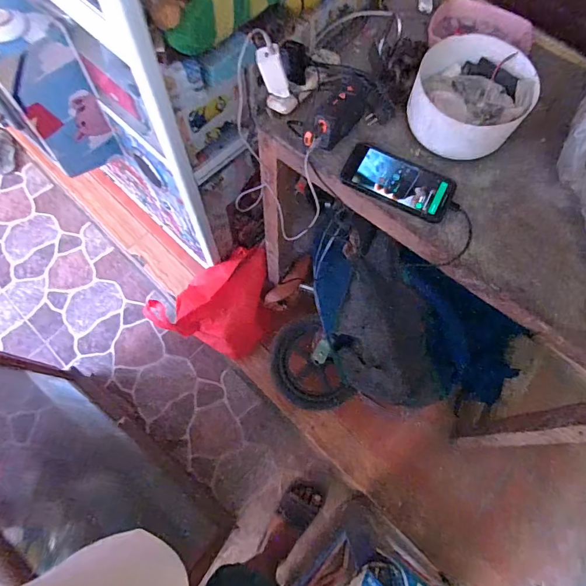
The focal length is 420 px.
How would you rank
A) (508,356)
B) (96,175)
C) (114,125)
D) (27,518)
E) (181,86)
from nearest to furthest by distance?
(27,518)
(181,86)
(114,125)
(508,356)
(96,175)

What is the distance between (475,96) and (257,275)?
2.606 feet

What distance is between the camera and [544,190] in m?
0.630

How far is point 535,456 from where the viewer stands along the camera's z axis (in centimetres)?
120.7

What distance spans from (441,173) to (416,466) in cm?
90.9

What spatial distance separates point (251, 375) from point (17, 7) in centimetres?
106.6

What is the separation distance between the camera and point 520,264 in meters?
0.577

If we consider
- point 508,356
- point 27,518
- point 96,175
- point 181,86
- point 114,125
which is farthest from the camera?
point 96,175

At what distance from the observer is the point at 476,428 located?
117.0 cm

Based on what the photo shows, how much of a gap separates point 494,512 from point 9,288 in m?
1.732

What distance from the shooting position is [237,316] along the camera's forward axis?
4.327ft

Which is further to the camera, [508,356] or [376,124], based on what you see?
[508,356]

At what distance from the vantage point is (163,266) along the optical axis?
1466 mm

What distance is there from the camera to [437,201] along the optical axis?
0.606 meters

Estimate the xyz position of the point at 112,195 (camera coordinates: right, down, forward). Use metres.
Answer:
(-0.643, -0.346, 1.489)

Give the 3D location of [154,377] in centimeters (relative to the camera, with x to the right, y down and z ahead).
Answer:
(-48.3, 29.5, 146.1)

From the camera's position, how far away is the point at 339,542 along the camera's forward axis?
3.568 feet

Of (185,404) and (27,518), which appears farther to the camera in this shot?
(185,404)

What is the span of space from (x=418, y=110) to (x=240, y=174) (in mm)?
511

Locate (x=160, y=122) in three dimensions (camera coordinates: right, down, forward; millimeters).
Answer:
(-226, -291, 714)

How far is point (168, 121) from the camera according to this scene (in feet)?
2.370

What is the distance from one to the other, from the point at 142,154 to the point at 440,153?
651mm

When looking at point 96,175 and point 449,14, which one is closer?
point 449,14
